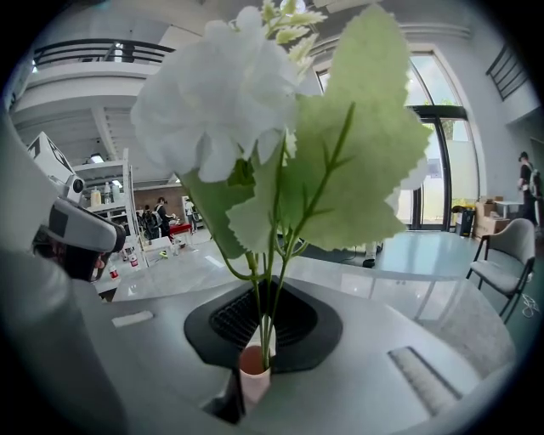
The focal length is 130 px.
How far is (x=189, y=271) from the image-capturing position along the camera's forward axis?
1.565 feet

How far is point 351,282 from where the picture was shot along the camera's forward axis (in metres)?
0.314

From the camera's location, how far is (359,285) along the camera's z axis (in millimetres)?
292

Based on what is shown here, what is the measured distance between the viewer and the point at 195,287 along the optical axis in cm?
37.8

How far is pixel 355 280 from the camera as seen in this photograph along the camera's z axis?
0.316 meters

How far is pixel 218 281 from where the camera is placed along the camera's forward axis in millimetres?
417

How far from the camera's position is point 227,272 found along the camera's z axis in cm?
48.1

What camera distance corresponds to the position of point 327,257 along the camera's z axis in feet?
5.932
